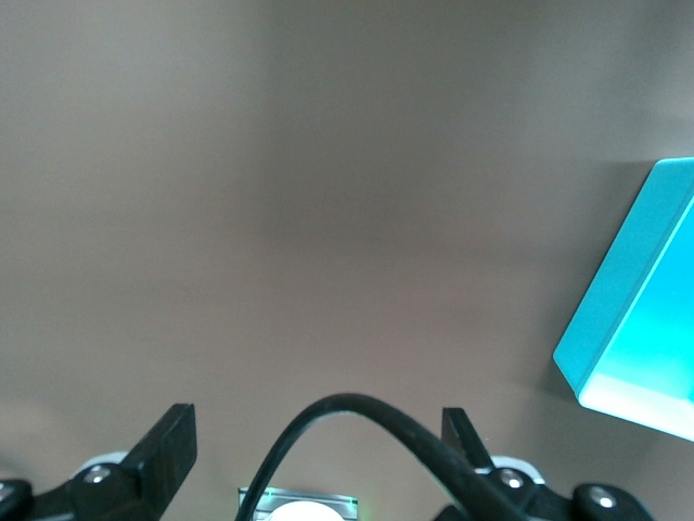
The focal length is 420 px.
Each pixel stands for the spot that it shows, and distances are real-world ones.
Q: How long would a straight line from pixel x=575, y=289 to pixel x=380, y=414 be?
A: 55.8 cm
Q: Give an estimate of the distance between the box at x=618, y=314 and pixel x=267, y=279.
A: 43.8 cm
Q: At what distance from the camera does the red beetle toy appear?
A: red beetle toy not found
